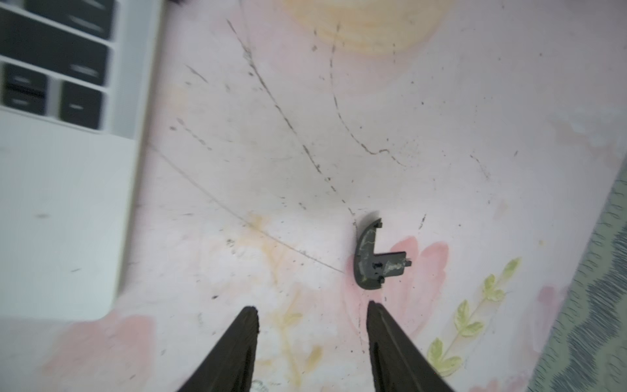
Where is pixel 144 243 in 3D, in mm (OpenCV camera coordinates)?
(-95, 28, 126)

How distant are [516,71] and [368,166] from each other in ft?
0.472

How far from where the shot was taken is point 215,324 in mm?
149

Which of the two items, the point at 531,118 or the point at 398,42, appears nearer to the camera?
the point at 398,42

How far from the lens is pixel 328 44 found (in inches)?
5.17

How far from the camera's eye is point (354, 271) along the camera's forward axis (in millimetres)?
166

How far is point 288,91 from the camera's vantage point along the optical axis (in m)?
0.131

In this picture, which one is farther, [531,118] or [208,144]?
[531,118]

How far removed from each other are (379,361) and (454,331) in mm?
196

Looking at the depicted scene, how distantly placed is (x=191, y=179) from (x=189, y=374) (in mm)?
128

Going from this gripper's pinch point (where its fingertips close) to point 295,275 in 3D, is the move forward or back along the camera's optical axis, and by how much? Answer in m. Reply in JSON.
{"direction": "forward", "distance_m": 0.063}

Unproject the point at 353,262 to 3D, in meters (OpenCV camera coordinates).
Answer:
(0.033, 0.051, 0.170)

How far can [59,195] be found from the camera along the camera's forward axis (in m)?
0.103

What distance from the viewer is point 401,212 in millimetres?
172

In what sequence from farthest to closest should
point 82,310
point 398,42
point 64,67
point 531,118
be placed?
1. point 531,118
2. point 398,42
3. point 82,310
4. point 64,67

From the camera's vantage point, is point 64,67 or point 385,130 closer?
point 64,67

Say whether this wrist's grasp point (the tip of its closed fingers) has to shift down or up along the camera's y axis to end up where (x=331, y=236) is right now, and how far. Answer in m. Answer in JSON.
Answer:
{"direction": "up", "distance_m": 0.020}

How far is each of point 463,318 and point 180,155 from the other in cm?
28.4

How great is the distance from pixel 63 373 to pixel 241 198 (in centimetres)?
14.0

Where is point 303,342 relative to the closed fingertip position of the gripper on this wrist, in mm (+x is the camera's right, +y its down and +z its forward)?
(-6, 60, 77)

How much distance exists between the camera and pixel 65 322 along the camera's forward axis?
0.123 metres

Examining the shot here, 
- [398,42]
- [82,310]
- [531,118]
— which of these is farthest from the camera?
[531,118]

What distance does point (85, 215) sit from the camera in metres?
0.107

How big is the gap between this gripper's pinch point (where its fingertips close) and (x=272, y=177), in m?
0.077

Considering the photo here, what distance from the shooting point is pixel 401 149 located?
16.0 centimetres

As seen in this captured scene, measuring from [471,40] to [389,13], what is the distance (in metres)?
0.069

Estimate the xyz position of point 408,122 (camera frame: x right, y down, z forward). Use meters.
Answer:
(0.070, -0.046, 0.157)
